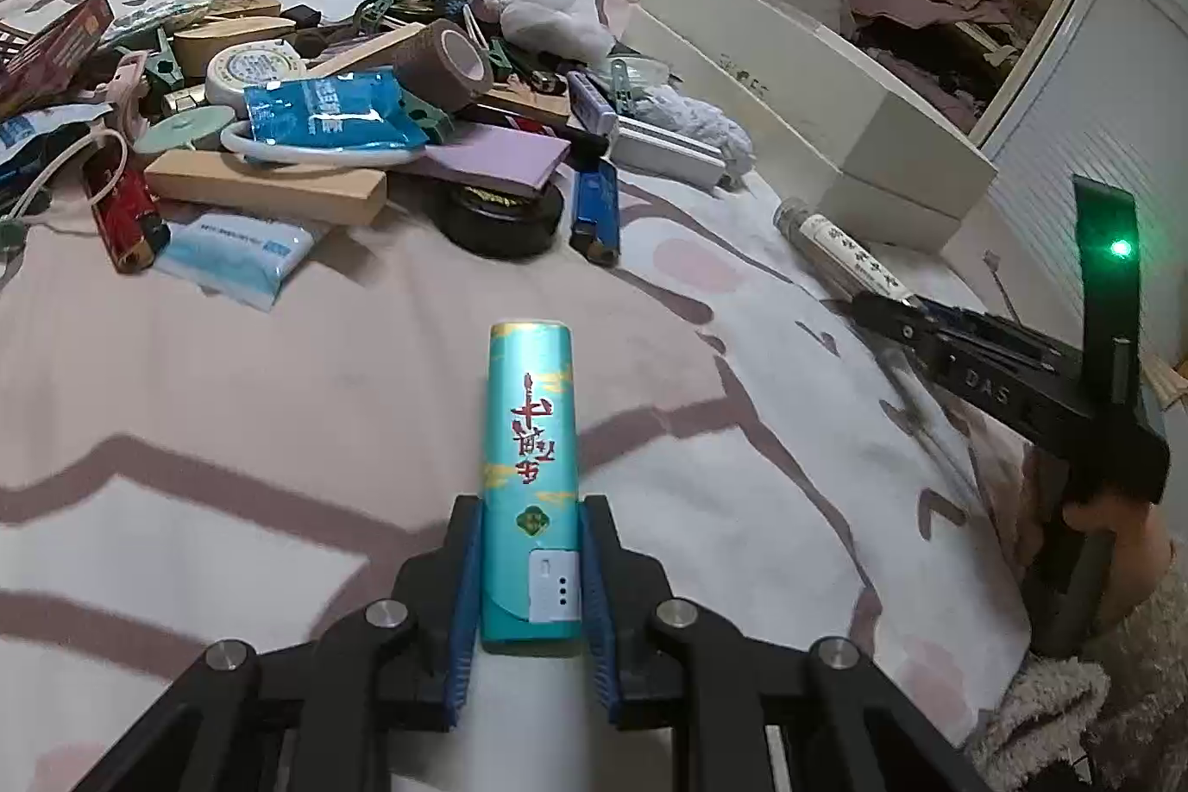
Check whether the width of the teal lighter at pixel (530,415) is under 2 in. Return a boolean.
True
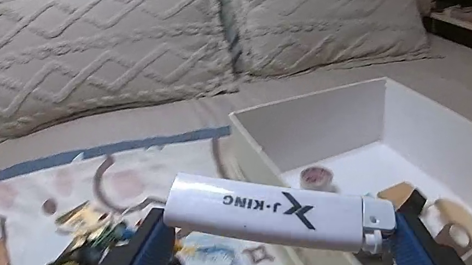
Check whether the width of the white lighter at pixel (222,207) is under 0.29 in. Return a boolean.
False
